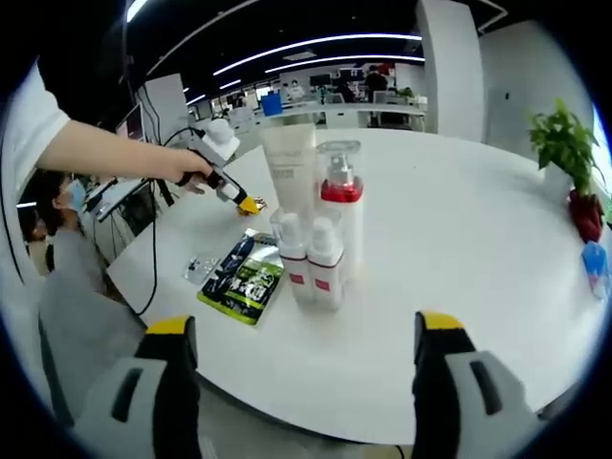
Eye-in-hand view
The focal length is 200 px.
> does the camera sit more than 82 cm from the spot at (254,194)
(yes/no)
No
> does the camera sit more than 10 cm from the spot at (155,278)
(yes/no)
Yes
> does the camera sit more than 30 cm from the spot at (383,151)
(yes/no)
Yes
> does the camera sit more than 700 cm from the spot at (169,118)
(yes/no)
No
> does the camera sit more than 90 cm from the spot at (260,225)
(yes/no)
No
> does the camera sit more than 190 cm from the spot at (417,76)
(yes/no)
Yes
